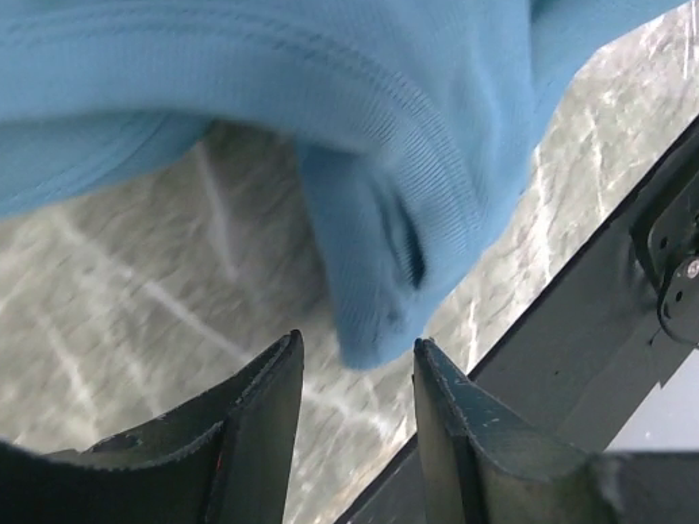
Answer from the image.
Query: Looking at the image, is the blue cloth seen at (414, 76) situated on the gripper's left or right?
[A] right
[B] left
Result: A
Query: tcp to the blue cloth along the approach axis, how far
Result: 22 mm.
